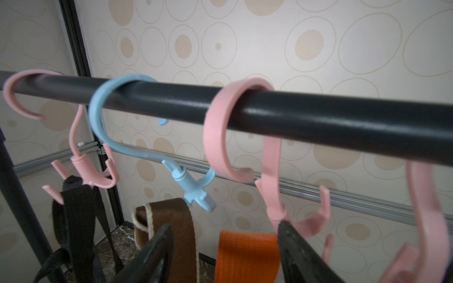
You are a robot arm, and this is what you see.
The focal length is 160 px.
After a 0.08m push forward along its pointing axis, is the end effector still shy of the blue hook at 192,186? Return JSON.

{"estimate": false}

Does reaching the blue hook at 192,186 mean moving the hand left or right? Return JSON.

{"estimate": "left"}

